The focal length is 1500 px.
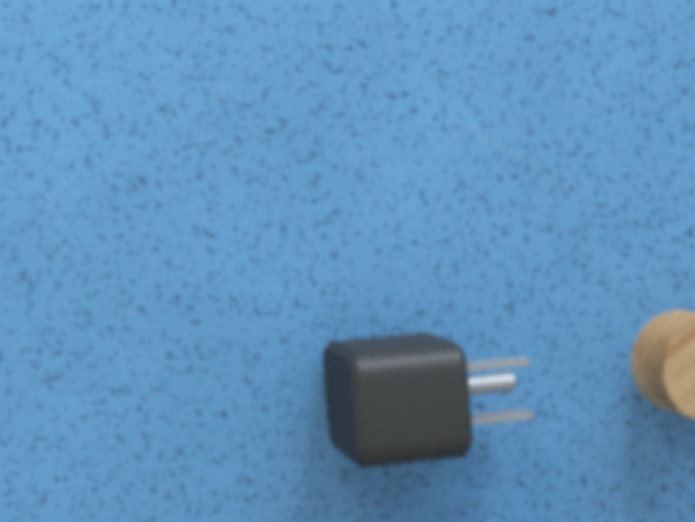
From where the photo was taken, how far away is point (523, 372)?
15.22 inches

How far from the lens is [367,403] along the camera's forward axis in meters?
0.340

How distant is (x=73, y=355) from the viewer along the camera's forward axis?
0.363 m

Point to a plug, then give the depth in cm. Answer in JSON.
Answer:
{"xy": [408, 397], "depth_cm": 34.2}

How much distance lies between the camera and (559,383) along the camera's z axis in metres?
0.389
